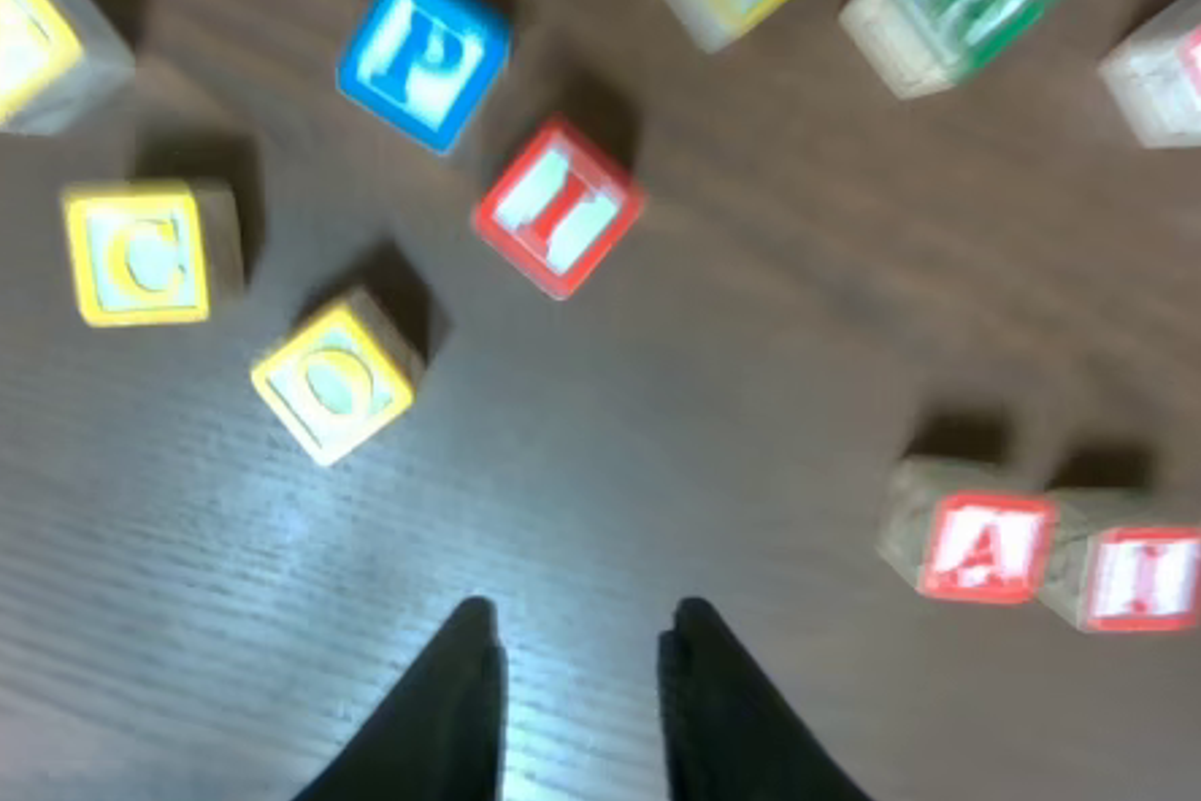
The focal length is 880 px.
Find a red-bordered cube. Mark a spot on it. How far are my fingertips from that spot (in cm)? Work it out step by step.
Where the fingertips would meet: pixel (566, 650), depth ≈ 9.5 cm
Red-bordered cube: pixel (558, 212), depth ≈ 20.8 cm
Forward = object depth - fingertip depth = 20.8 - 9.5 = 11.3 cm
Right of the fingertips ≈ -0.3 cm
Down from the fingertips ≈ -6.4 cm
Straight-line distance = √(forward² + right² + down²) = √(11.3² + (-0.3)² + (-6.4)²) = 13.0 cm
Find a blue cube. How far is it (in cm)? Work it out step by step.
Position in the image: (426, 55)
Edges: (366, 19), (486, 94)
Size in the image = √((486 - 366)² + (94 - 19)²) = 142 px
Physical size ≈ 3.1 cm
Depth = focal length × physical size / size in the image = 880 × 3.1 / 142 = 19.2 cm
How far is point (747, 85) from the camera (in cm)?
23.5
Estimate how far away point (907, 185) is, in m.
0.24
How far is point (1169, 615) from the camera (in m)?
0.24
